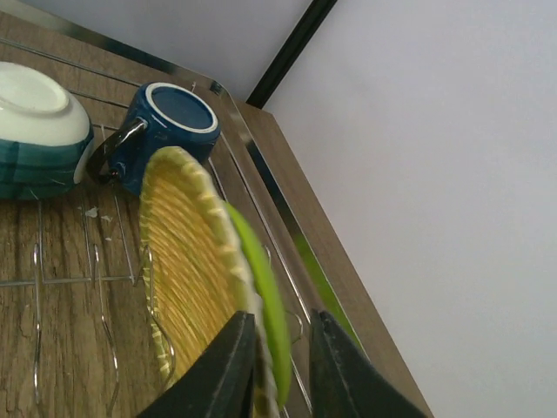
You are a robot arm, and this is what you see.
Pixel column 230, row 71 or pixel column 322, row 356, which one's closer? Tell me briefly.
Pixel column 322, row 356, by the look of it.
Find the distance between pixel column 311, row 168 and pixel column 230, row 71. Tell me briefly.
Roughly 10.9 in.
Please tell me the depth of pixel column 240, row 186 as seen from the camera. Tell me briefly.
19.4 in, roughly.
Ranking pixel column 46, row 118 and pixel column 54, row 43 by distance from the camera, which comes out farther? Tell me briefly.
Pixel column 54, row 43, I'd say.
